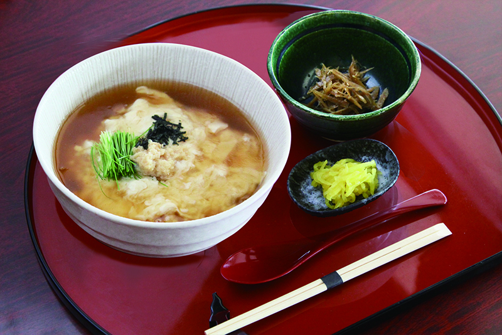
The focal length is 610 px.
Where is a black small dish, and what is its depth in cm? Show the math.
Position in the image: (332, 156)
Edges: (290, 194), (394, 155)
Size in pixels = √((394 - 290)² + (194 - 155)²) = 111 px
Actual size ≈ 8.5 cm
Distance from the camera = focal length × actual size / size in pixels = 610 × 8.5 / 111 = 46.7 cm
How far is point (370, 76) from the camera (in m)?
0.532
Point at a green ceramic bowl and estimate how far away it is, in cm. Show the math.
Position in the image: (339, 53)
Edges: (267, 63), (419, 71)
Size in pixels = √((419 - 267)² + (71 - 63)²) = 152 px
Actual size ≈ 12.9 cm
Distance from the camera = focal length × actual size / size in pixels = 610 × 12.9 / 152 = 51.8 cm
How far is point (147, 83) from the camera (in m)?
0.480
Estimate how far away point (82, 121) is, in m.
0.450
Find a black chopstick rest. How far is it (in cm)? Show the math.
Position in the image: (218, 312)
Edges: (215, 292), (218, 324)
Size in pixels = √((218 - 215)² + (324 - 292)²) = 32 px
Actual size ≈ 2.1 cm
Distance from the camera = focal length × actual size / size in pixels = 610 × 2.1 / 32 = 40.0 cm
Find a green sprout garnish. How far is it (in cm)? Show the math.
Position in the image: (114, 155)
Edges: (111, 179), (117, 131)
Size in pixels = √((117 - 111)² + (179 - 131)²) = 48 px
Actual size ≈ 3.4 cm
Distance from the camera = focal length × actual size / size in pixels = 610 × 3.4 / 48 = 43.2 cm
